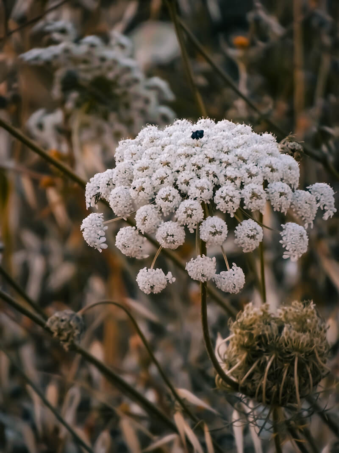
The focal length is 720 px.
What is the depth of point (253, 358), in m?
0.250
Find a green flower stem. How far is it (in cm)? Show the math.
Position in the image: (207, 330)
Edge pixels: (200, 242), (229, 386)
Size in pixels = √((229 − 200)² + (386 − 242)²) = 147 px
Actual size ≈ 4.8 cm
Distance = focal length × actual size ÷ size in pixels = 720 × 4.8 ÷ 147 = 23.5 cm
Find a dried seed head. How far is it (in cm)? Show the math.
Position in the image: (276, 353)
Edge pixels: (218, 385), (325, 326)
Size in pixels = √((325 − 218)² + (385 − 326)²) = 122 px
Actual size ≈ 4.2 cm
Distance = focal length × actual size ÷ size in pixels = 720 × 4.2 ÷ 122 = 24.8 cm
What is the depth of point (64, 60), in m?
0.337
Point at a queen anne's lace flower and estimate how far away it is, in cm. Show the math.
Position in the image: (201, 181)
Edge pixels: (87, 190), (332, 196)
Size in pixels = √((332 − 87)² + (196 − 190)²) = 245 px
Actual size ≈ 7.4 cm
Distance = focal length × actual size ÷ size in pixels = 720 × 7.4 ÷ 245 = 21.7 cm
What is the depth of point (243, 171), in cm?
21.9
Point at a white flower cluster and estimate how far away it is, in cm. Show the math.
Position in the image: (101, 79)
Edge pixels: (40, 27), (170, 121)
Size in pixels = √((170 − 40)² + (121 − 27)²) = 160 px
Actual size ≈ 7.6 cm
Distance = focal length × actual size ÷ size in pixels = 720 × 7.6 ÷ 160 = 34.2 cm
